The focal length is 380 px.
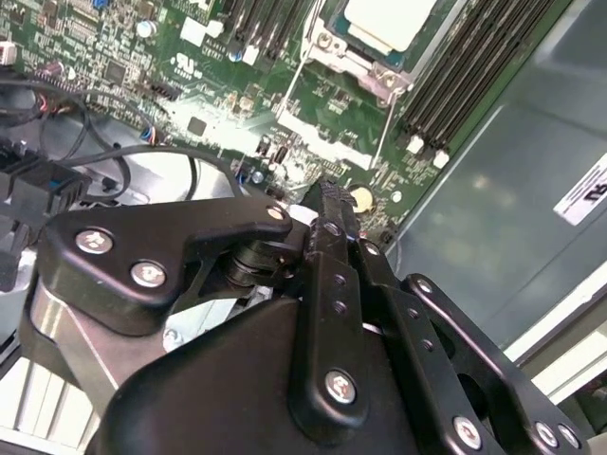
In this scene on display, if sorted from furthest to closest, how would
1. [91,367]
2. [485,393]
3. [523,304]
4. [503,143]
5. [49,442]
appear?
[503,143], [49,442], [523,304], [485,393], [91,367]

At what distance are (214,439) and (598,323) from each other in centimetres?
14.2

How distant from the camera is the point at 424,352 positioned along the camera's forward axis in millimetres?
81

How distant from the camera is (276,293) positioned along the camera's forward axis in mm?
116

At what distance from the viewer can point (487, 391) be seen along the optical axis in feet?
0.313

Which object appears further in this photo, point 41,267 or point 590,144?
point 590,144

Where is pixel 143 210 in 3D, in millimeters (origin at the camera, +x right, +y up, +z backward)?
(-36, 3, -85)

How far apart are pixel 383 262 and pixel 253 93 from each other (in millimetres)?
159

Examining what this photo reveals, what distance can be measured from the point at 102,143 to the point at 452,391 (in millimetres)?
254

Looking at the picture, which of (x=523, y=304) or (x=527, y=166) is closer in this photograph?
(x=523, y=304)

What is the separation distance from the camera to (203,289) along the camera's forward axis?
10.0 cm

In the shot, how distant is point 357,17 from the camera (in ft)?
0.690

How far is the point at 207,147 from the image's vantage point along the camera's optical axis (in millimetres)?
258

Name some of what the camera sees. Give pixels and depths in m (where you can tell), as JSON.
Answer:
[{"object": "cpu cover", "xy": [358, 62], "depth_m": 0.223}, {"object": "thin wire lever", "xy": [383, 132]}]

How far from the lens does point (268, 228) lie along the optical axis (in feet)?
0.356

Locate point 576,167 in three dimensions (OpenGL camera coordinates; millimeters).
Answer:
(119, 25, -162)

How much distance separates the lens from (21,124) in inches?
9.27

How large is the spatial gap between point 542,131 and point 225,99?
0.601ft
